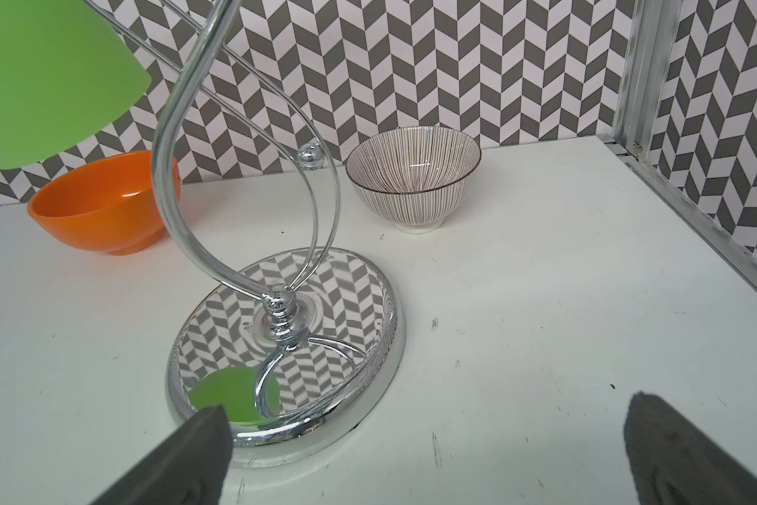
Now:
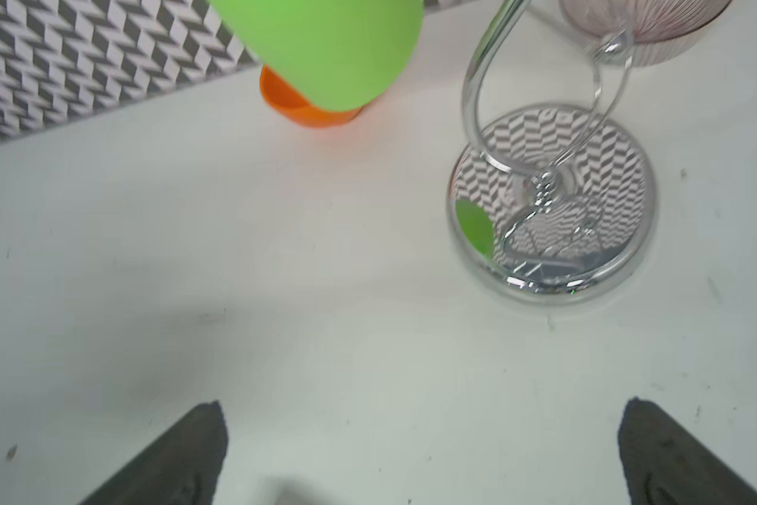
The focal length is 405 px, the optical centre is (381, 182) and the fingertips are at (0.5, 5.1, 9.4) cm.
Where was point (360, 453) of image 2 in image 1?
out of view
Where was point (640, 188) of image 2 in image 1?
[384, 330]
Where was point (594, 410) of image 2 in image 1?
out of view
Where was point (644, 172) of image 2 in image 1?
[395, 315]
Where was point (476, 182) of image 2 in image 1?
[214, 327]
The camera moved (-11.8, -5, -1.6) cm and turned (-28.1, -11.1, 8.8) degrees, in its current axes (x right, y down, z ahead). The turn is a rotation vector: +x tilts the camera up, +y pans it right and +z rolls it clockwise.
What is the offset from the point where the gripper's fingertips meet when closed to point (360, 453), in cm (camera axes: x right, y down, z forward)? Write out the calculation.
Same point in image 1: out of view, so can't triangulate
Depth by eye ≈ 25.5 cm
Right of the camera ≈ -1.4 cm
Down from the camera ≈ 16.0 cm
Offset = (right, down, depth) - fingertips = (-1.4, 16.0, 25.5) - (0.5, 5.1, 9.4) = (-1.9, 10.9, 16.1) cm
Would the fingertips close on that exact spot? no
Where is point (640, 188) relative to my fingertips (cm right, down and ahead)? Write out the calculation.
Same point in image 1: (384, 330)
Lens distortion: small
Without the rotation = (384, 330) rotated by (28.1, 11.1, -8.8) degrees = (470, 118)
Disparity in x = 470 - 640 = -170 px
Pixels from centre = 470 - 381 = 89 px
Depth = (focal length * move right - pixels from centre * move ahead) / disparity = (405 * (-11.8) - 89 * (-1.6)) / (-170) = (-4779 - (-142.4)) / (-170) = -4636.6 / (-170) = 27.3 cm
Right of the camera = (x - centre x) * depth / focal length = (640 - 381) * 27.3 / 405 = 17.5 cm
Down from the camera = (y - centre y) * depth / focal length = (188 - 182) * 27.3 / 405 = 0.4 cm
Offset = (right, down, depth) - fingertips = (17.5, 0.4, 27.3) - (0.5, 5.1, 9.4) = (17.0, -4.7, 17.9) cm
Would the fingertips close on that exact spot? no
